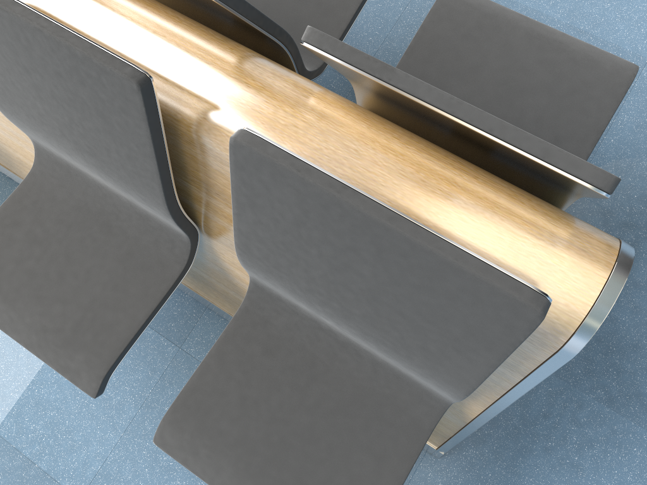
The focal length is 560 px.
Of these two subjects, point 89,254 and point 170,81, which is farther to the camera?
point 89,254

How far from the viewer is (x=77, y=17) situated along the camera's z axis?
101 centimetres

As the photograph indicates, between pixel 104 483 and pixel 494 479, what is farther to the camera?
pixel 104 483

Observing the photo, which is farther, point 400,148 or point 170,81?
point 170,81

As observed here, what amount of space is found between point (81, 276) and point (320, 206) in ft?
2.52

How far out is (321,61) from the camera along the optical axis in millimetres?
1388

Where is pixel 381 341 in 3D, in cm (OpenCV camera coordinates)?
(10, 17, 98)

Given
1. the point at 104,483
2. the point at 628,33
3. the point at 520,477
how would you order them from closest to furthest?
the point at 520,477
the point at 104,483
the point at 628,33

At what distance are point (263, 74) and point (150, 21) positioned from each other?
235 mm

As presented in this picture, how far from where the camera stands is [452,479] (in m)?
1.47

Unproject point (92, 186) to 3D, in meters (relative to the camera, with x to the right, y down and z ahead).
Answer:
(-0.55, -0.13, 1.34)

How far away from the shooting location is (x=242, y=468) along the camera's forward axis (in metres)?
1.14

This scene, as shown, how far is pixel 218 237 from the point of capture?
1.24 metres

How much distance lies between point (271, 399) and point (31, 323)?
580 millimetres

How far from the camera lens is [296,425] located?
1167 mm

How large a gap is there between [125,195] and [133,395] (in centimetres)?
68

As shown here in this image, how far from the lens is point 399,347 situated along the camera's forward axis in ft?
3.14

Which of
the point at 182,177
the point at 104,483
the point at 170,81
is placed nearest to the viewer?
the point at 170,81

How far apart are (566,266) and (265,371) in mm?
670

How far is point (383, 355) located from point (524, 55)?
2.56ft

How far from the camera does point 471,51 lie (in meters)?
1.33

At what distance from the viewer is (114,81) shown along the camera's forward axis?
2.83 feet

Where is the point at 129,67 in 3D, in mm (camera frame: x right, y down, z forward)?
(-294, -266, 849)
